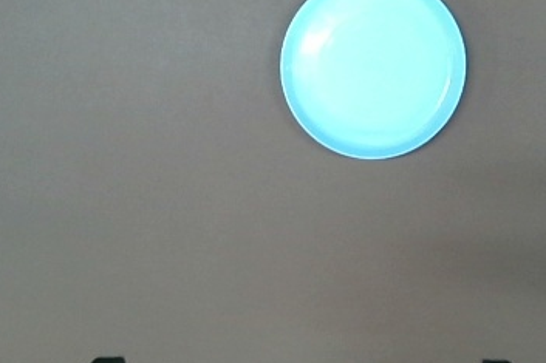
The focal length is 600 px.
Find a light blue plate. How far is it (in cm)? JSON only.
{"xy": [371, 53], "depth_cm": 60.8}
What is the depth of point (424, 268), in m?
0.644
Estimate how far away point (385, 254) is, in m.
0.644
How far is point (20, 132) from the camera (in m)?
0.654
